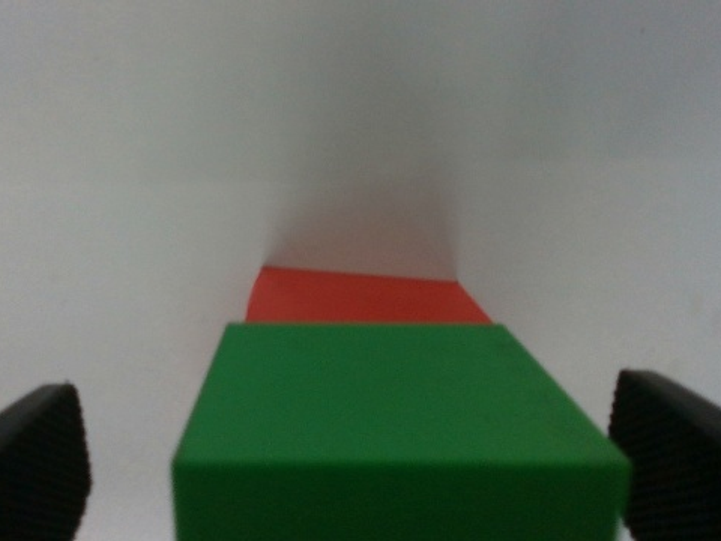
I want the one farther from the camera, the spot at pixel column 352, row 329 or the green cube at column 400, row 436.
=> It's the spot at pixel column 352, row 329.
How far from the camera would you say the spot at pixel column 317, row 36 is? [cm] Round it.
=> I'd estimate 16 centimetres.
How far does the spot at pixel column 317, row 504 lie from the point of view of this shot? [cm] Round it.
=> Somewhere near 7 centimetres.
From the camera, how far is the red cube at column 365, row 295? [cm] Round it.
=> About 16 centimetres from the camera.
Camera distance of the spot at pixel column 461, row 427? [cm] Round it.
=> It's about 9 centimetres away.
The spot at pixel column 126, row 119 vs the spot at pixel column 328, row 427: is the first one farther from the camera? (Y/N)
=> Y
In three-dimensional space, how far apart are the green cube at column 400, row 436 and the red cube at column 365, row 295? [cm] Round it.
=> Just about 8 centimetres.
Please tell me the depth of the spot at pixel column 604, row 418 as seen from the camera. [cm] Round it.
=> Around 18 centimetres.
